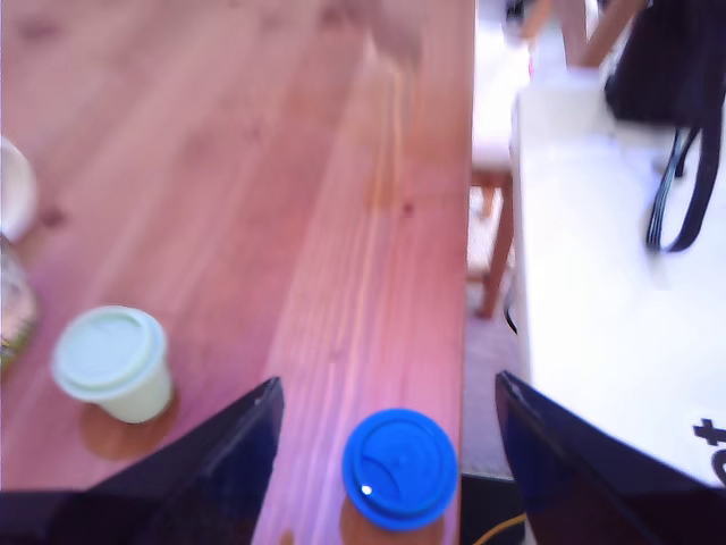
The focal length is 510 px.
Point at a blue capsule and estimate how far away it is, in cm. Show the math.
Position in the image: (399, 468)
Endpoints: (343, 470), (457, 470)
Size in the image = 457 - 343 = 114 px
Actual size ~ 3.6 cm
Depth = focal length * actual size / size in the image = 510 * 3.6 / 114 = 16.1 cm
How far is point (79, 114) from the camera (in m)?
0.332
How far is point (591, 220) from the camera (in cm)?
26.8
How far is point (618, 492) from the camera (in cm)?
7.4
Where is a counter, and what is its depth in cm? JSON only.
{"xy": [284, 170], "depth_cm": 30.5}
